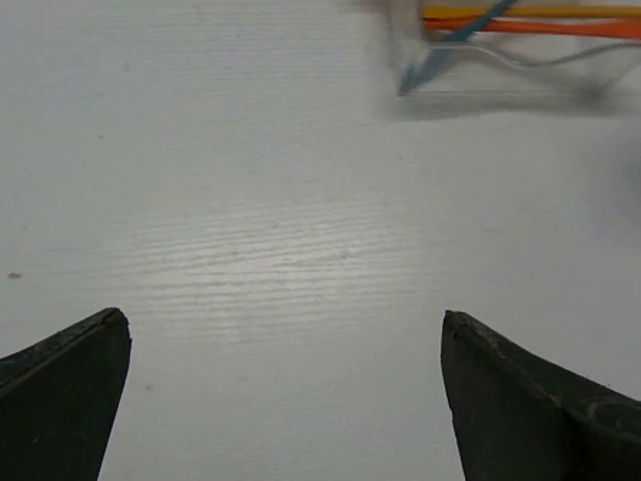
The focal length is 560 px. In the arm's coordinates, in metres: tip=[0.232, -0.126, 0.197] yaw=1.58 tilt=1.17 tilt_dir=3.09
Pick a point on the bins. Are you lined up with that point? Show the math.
Bins: pixel (521, 12)
Spot straight below the gripper: (253, 377)
Offset right in the image ~ 0.169 m
Offset up in the image ~ 0.234 m
Image right, in the arm's axes = (cos(yaw), sin(yaw)) = (cos(1.58), sin(1.58)) = (-0.009, 1.000)
Image up, in the arm's axes = (-sin(yaw), cos(yaw)) = (-1.000, -0.009)
Move = offset right * image right + offset up * image up = 0.169 * (-0.009, 1.000) + 0.234 * (-1.000, -0.009) = (-0.236, 0.167) m
Goal = tip + move = (0.232, -0.126) + (-0.236, 0.167) = (-0.004, 0.041) m
Length of the move = sqrt((-0.236)**2 + 0.167**2) = 0.289 m
Lined up (within 0.02 m)? 0.289 >= 0.02, so no
